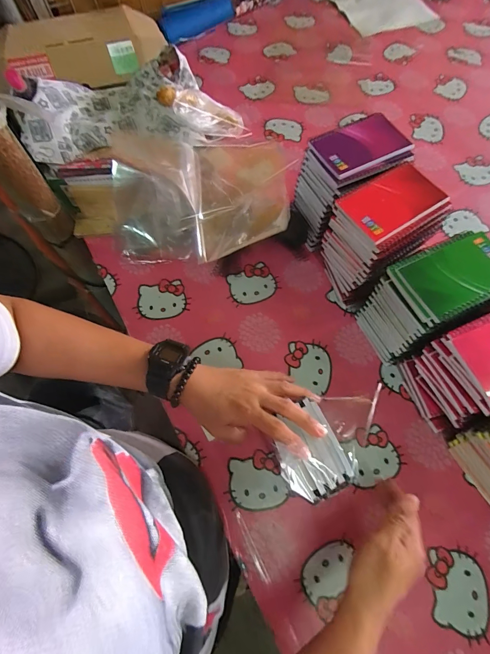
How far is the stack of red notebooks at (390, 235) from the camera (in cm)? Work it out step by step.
Edge pixels: (333, 290), (439, 188)
True size ≈ 22.4 cm
Size in pixels = sqrt((439 - 333)^2 + (290 - 188)^2) = 147 px
Focal length ≈ 330 px
Depth = focal length * true size / size in pixels = 330 * 22.4 / 147 = 50.3 cm
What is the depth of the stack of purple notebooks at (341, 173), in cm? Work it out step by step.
Edge pixels: (306, 245), (413, 144)
True size ≈ 24.0 cm
Size in pixels = sqrt((413 - 306)^2 + (245 - 144)^2) = 147 px
Depth = focal length * true size / size in pixels = 330 * 24.0 / 147 = 53.9 cm
